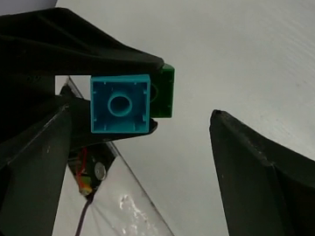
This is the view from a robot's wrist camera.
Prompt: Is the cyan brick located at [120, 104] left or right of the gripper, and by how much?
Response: 0.011 meters left.

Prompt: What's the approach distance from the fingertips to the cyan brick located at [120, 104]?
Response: 0.026 meters.

